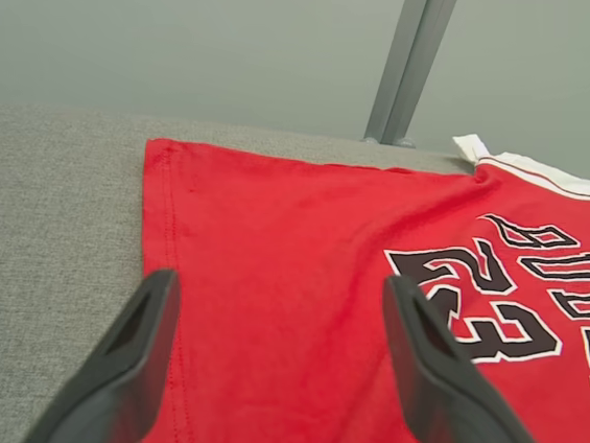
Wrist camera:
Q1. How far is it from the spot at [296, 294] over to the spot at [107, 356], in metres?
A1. They're about 0.172 metres apart.

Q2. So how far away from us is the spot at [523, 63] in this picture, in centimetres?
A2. The camera is 77.5 centimetres from the spot at [523, 63].

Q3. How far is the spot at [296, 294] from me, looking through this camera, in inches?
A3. I'd say 9.9 inches.

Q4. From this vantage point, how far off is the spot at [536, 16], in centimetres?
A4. Its depth is about 74.0 centimetres.

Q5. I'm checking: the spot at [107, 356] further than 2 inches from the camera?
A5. yes

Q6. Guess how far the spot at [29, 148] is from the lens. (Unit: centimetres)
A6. I'd estimate 32.1 centimetres.

